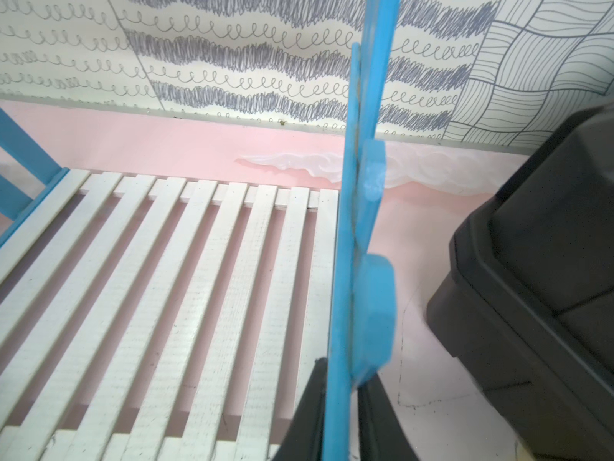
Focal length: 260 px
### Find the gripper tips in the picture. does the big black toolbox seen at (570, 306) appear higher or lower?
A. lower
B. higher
B

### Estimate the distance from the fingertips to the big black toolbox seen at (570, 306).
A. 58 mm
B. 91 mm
B

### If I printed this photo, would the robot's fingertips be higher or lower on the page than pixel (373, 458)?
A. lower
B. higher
B

